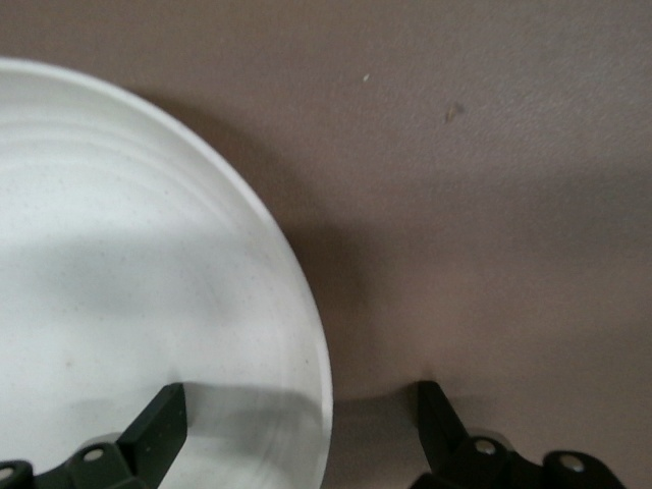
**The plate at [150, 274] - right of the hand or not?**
no

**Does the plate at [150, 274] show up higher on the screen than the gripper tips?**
yes

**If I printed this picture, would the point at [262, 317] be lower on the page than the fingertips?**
no

